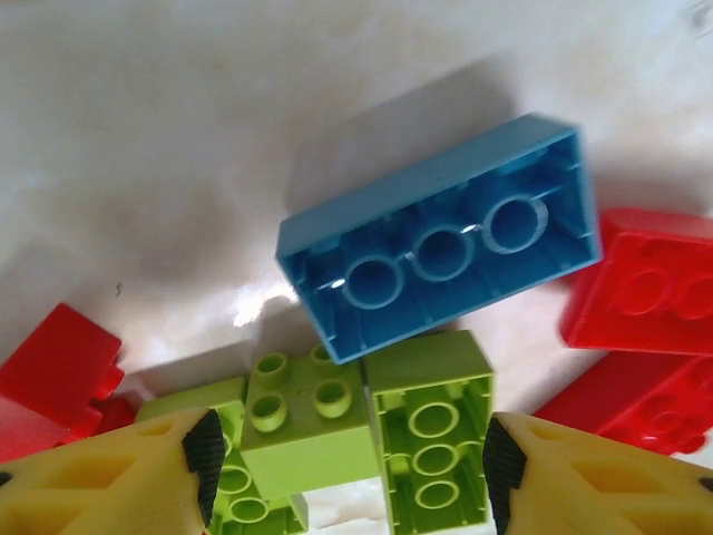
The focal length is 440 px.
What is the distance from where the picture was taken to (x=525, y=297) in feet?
0.419

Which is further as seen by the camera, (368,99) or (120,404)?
(120,404)

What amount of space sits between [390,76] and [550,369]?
104 mm

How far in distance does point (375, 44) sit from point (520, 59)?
3.3 centimetres

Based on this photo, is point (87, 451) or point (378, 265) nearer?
point (87, 451)

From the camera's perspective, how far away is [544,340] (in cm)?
13.6

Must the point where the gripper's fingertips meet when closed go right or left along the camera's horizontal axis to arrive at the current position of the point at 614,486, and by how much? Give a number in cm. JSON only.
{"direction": "right", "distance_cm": 4.3}

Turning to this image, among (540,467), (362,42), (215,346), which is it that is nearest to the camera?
(540,467)

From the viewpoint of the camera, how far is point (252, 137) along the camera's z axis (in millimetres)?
100

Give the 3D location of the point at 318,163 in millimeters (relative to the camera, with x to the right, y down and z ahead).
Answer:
(-7, -26, 104)

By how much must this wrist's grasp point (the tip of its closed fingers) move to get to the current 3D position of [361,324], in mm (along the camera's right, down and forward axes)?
(2, -21, 11)

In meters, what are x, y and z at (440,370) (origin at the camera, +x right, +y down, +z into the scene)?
(0.023, 0.025, 0.112)

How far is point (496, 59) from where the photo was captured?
9.7 cm

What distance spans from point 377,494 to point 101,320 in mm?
114

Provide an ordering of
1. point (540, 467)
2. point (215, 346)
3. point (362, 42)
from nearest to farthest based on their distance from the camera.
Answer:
point (540, 467) < point (362, 42) < point (215, 346)

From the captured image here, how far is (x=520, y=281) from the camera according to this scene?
0.098 metres

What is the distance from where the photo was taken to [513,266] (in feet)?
0.327

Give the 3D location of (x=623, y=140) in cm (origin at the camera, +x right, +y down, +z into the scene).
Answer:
(6.9, -3.3, 10.9)

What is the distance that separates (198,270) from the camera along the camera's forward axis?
114 mm

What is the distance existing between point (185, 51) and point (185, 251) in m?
0.046

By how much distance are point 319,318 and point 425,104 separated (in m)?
0.054

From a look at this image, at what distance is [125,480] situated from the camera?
0.204 ft

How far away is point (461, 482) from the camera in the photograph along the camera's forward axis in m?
0.140

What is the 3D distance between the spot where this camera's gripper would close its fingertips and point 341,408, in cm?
1.1

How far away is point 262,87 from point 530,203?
0.205 ft

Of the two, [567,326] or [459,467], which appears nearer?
[567,326]

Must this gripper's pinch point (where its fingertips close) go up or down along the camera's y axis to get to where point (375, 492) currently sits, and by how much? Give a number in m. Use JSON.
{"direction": "down", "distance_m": 0.048}
